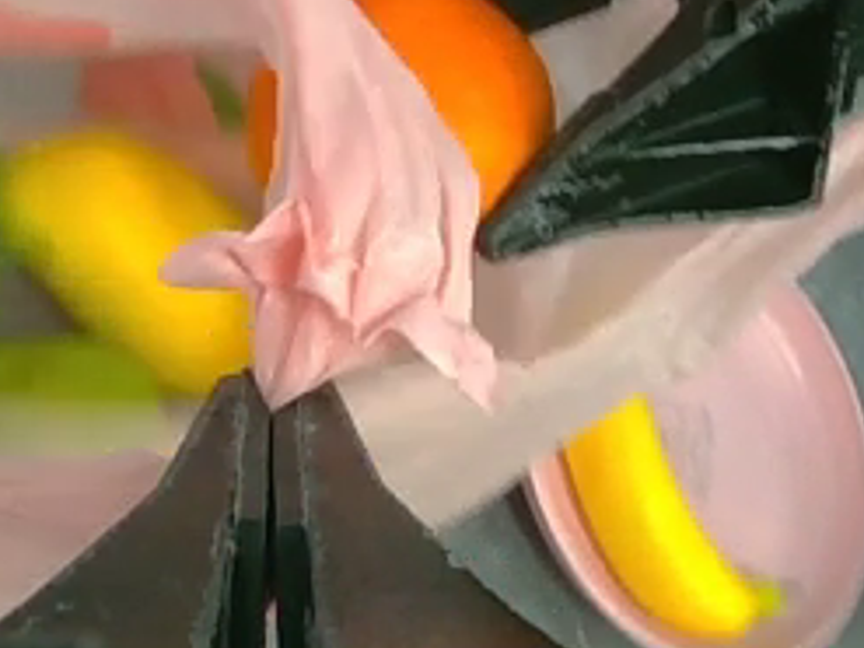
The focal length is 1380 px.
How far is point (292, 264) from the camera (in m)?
0.132
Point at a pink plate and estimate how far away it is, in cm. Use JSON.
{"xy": [764, 432], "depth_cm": 61.9}
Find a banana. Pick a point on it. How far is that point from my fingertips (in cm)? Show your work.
Where the fingertips would meet: pixel (273, 402), depth ~ 14.9 cm
Banana: pixel (645, 530), depth ~ 52.9 cm
Ahead = object depth - fingertip depth = 52.9 - 14.9 = 38.0 cm
Right of the fingertips ~ 13.9 cm
Down from the fingertips ~ 9.7 cm
Distance = sqrt(ahead**2 + right**2 + down**2) = sqrt(38.0**2 + 13.9**2 + 9.7**2) = 41.6 cm
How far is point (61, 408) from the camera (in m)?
0.419
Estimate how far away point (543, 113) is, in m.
0.334
